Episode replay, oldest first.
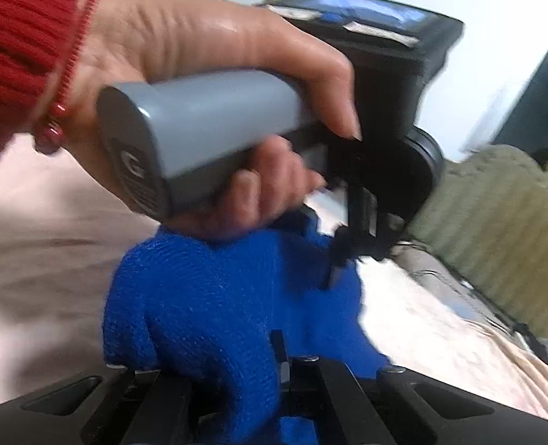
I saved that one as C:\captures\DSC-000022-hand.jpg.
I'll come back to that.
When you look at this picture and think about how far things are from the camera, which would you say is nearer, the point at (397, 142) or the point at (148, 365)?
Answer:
The point at (148, 365).
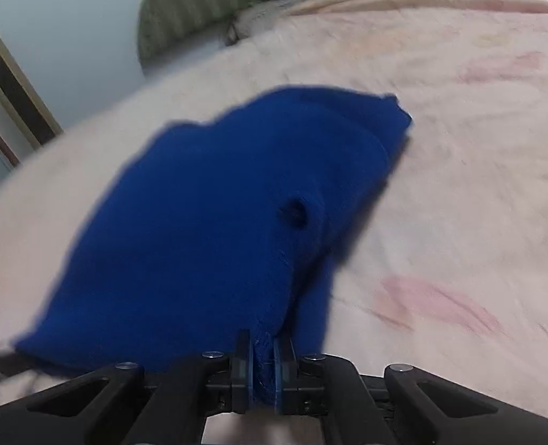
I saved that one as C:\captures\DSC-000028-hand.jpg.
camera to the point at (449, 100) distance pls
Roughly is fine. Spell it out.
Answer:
Twenty-seven centimetres.
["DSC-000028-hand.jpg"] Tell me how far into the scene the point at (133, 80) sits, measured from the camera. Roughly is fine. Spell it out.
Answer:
One hundred forty-five centimetres.
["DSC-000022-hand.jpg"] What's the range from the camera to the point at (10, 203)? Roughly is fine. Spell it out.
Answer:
Twenty-one centimetres.
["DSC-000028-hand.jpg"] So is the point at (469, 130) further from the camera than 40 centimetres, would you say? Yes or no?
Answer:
No.
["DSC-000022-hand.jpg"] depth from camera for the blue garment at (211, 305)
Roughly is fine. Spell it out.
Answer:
Nine centimetres.
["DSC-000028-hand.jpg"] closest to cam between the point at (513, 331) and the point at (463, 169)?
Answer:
The point at (513, 331).
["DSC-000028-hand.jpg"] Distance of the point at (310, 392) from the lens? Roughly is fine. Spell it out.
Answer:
Nine centimetres.
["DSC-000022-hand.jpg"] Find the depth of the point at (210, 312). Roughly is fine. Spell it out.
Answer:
Nine centimetres.
